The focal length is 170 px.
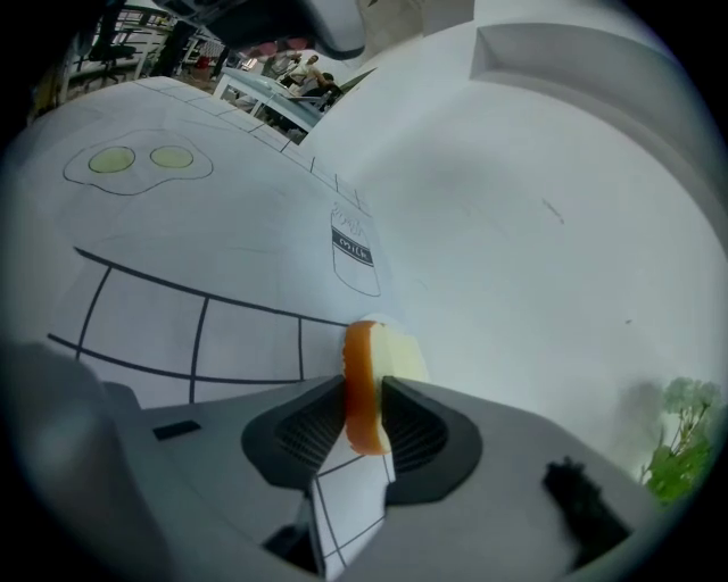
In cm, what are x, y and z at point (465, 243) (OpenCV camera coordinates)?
(16.0, -7.3, 24.6)

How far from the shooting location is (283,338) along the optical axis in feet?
0.396

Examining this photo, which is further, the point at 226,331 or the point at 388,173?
the point at 388,173

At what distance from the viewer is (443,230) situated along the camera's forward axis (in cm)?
28.0

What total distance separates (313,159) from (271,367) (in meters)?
0.410

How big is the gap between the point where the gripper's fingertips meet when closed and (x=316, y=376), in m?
0.039

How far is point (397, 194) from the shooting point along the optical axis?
0.388 meters

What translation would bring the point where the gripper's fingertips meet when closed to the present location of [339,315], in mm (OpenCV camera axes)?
(-20, -27, 69)

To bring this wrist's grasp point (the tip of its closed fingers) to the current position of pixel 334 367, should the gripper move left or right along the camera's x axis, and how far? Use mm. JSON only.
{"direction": "left", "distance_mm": 19}

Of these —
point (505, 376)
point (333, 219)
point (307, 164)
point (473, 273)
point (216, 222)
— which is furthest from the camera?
point (307, 164)

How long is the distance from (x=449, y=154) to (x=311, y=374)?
18.87 inches

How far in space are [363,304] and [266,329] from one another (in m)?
0.122

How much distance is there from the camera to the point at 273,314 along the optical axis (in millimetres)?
123

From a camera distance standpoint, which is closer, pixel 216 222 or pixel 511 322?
pixel 216 222

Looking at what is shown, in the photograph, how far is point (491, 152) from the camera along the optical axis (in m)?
0.235

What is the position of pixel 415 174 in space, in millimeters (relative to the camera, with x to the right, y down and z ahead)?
(124, -283, 365)

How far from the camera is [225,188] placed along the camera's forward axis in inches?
5.22

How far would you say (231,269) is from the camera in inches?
4.40

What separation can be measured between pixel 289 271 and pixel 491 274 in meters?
0.255

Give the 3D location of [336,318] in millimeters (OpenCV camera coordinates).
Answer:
(-29, 29, 169)

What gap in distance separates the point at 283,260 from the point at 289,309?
0.050 m

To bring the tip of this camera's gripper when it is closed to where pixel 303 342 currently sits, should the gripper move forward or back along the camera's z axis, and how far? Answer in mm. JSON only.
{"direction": "forward", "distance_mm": 25}

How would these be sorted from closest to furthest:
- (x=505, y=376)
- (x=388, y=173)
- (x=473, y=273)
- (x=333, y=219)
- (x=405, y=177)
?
(x=505, y=376) → (x=473, y=273) → (x=333, y=219) → (x=405, y=177) → (x=388, y=173)

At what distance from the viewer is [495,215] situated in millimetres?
219

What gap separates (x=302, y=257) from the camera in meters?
0.174

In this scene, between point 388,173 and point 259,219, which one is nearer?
point 259,219

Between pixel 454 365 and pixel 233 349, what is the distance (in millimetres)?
249
